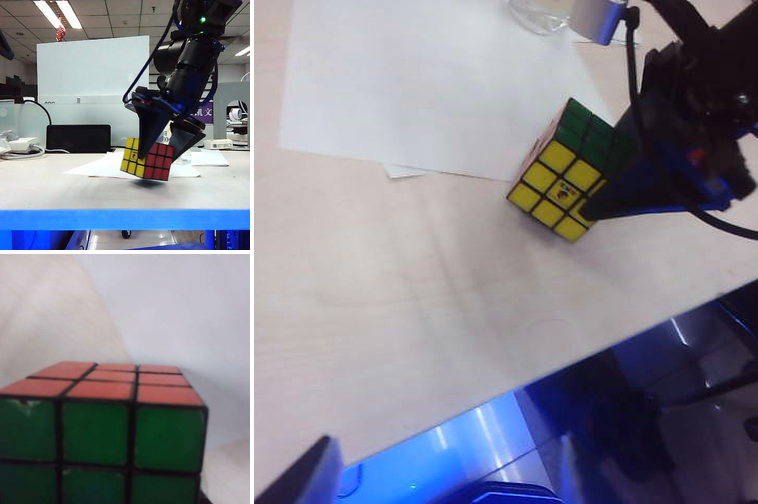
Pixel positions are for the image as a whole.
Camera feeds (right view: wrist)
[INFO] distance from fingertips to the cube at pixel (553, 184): 9.2 inches
